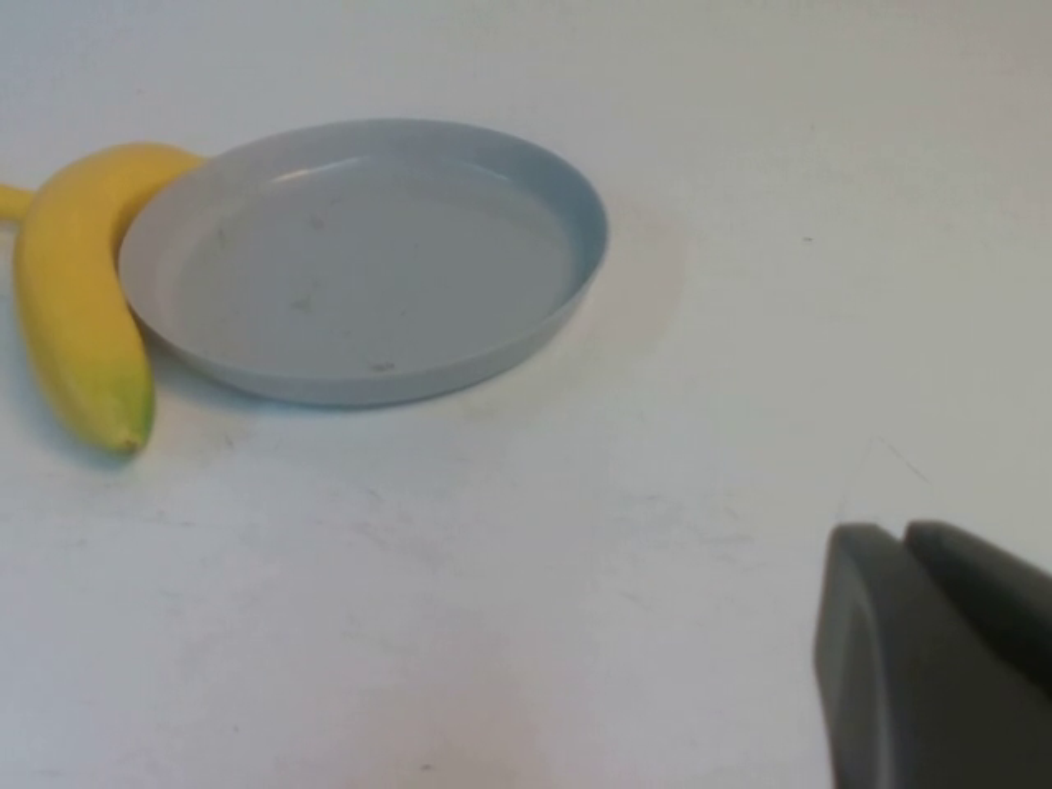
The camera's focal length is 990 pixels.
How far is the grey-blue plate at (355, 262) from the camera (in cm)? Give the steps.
Actual span ≈ 16.4 cm
Edges: (119, 263), (599, 263)
Span in the image = 599 - 119 = 480 px
Depth = focal length × actual span / span in the image = 990 × 16.4 / 480 = 33.8 cm
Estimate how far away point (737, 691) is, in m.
0.239
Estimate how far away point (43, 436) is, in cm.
30.3
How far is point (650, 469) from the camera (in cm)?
29.4
